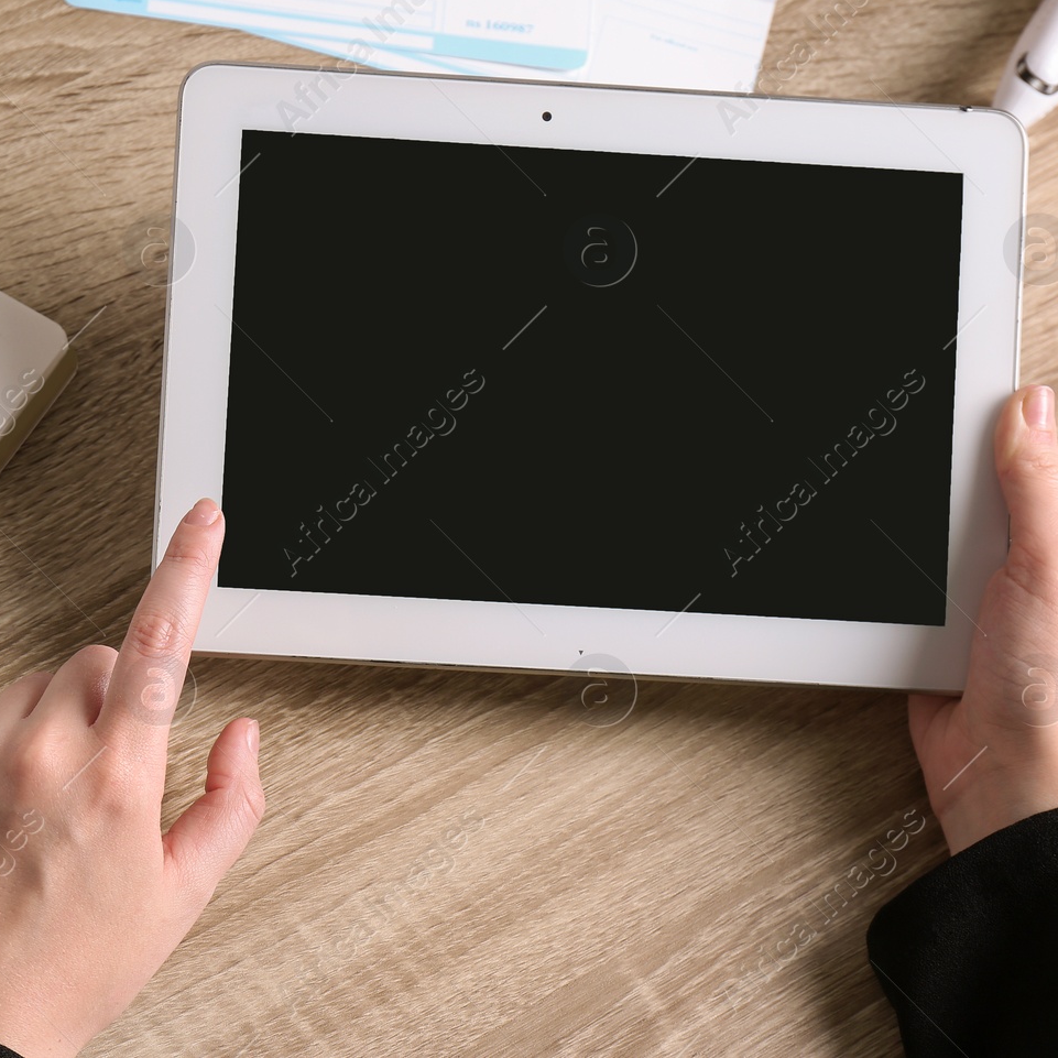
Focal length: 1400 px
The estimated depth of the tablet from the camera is 0.40 m.
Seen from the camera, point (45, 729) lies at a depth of 0.39 m.
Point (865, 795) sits 0.43 m from the camera.
